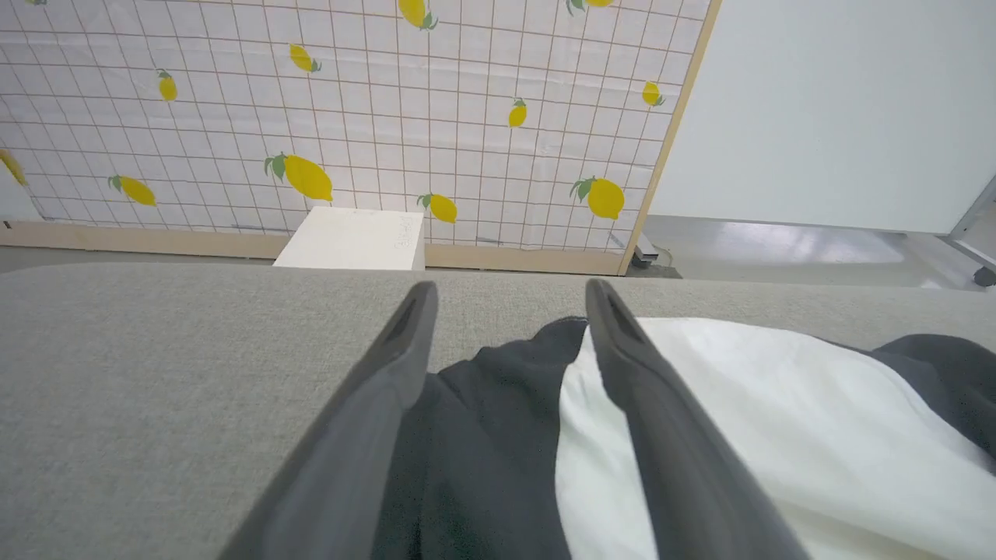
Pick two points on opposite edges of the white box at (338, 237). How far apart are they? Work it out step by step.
Actual size ≈ 23.7 cm
Edge pixels: (292, 236), (422, 240)
Apparent size = √((422 - 292)² + (240 - 236)²) = 130 px
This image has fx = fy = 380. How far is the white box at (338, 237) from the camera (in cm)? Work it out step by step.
Depth = focal length · actual size / apparent size = 380 · 23.7 / 130 = 69.3 cm
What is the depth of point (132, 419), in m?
0.18
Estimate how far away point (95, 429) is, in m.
0.17
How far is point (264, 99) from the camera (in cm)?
65.2
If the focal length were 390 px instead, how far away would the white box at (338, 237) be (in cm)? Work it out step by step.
Depth = focal length · actual size / apparent size = 390 · 23.7 / 130 = 71.1 cm
